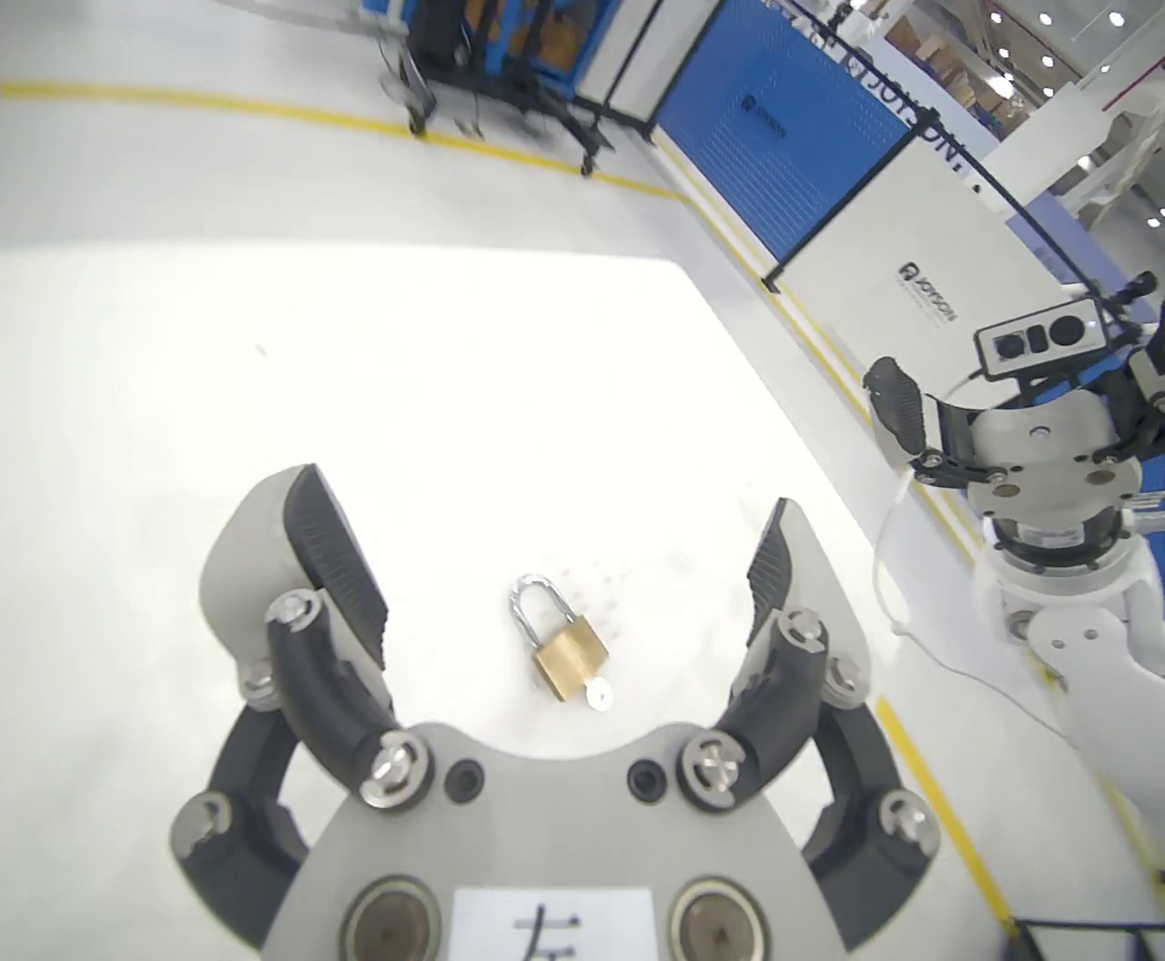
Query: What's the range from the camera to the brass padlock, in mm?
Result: Depth: 282 mm.
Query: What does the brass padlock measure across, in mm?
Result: roughly 44 mm
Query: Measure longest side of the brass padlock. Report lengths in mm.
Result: close to 101 mm
